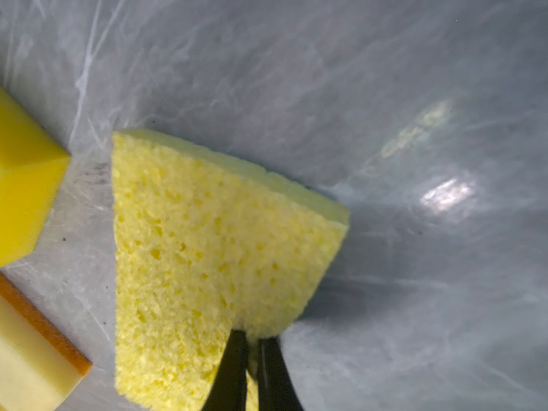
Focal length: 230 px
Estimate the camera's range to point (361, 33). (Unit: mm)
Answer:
64 mm
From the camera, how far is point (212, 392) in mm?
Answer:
60 mm
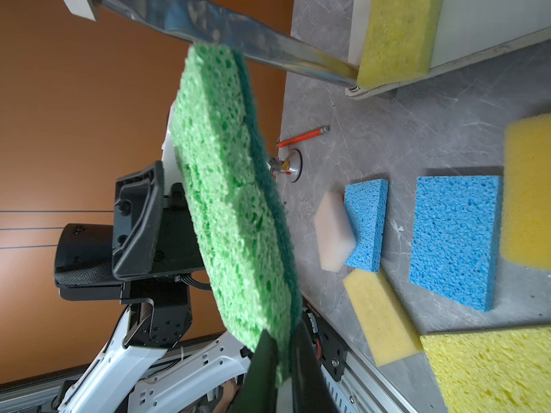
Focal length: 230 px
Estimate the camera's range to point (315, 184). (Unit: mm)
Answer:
479 mm
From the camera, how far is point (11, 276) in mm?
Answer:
519 mm
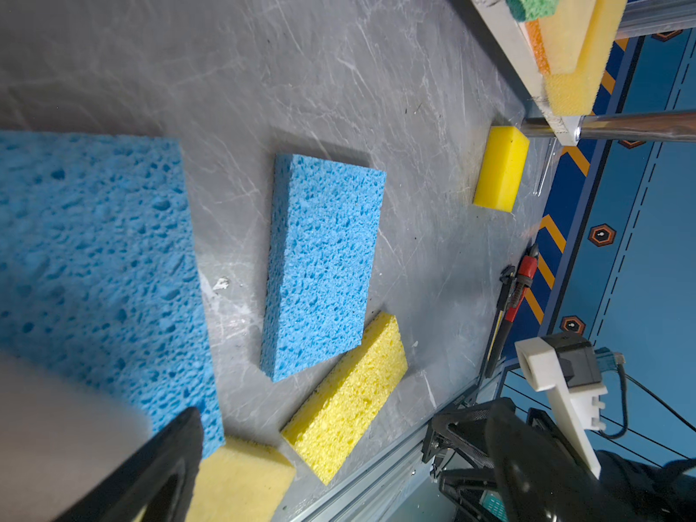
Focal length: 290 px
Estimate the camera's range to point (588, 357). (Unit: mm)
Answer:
219 mm
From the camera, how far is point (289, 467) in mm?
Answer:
192 mm
